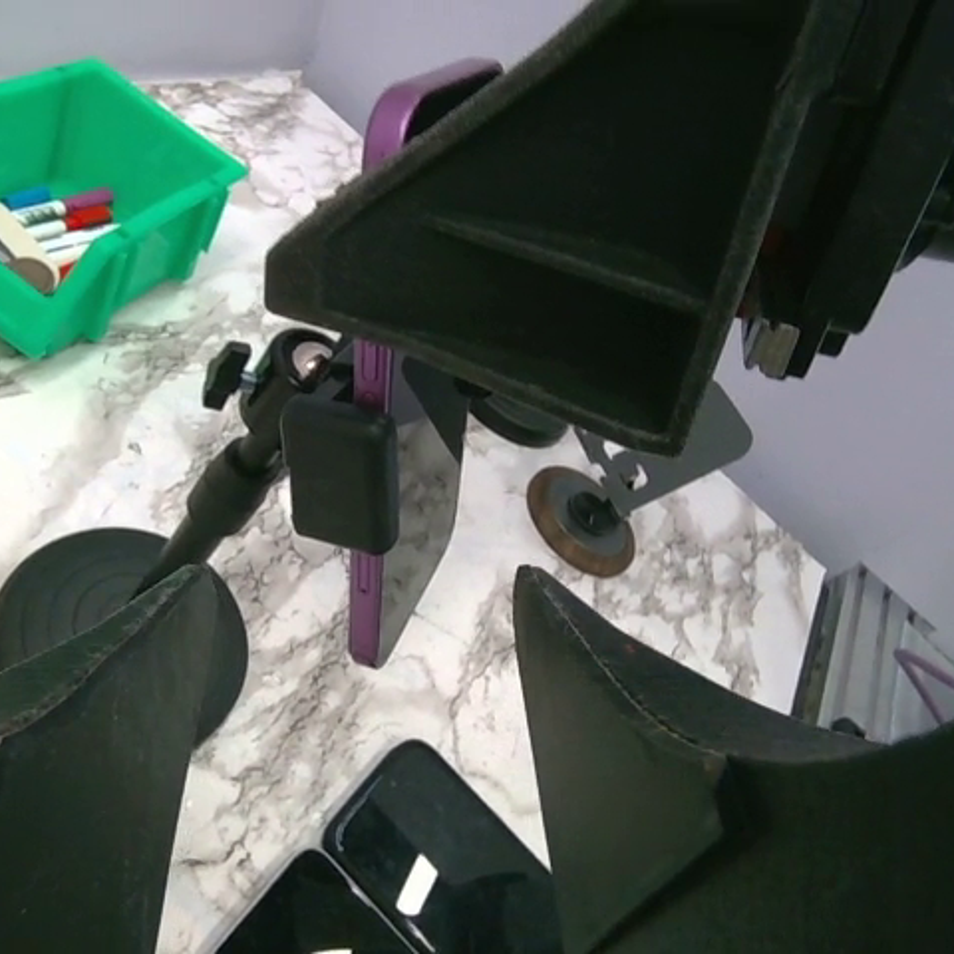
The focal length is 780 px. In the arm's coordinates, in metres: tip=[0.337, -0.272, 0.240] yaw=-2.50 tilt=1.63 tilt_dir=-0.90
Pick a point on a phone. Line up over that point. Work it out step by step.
Phone: at (420, 843)
Where the gripper would land: (114, 896)
Gap right in the picture ≈ 0.127 m
Gap up in the picture ≈ 0.036 m
Picture right, in the arm's axes = (cos(yaw), sin(yaw)) = (cos(-2.50), sin(-2.50)) = (-0.801, -0.598)
Picture up, in the arm's axes = (-sin(yaw), cos(yaw)) = (0.598, -0.801)
Move = gap right × picture right + gap up × picture up = 0.127 × (-0.801, -0.598) + 0.036 × (0.598, -0.801) = (-0.080, -0.105) m
Target = tip + move = (0.337, -0.272) + (-0.080, -0.105) = (0.257, -0.377) m
Distance to move = √((-0.080)² + (-0.105)²) = 0.132 m
Lined up already (within 0.02 m)? 0.132 ≥ 0.02, so no
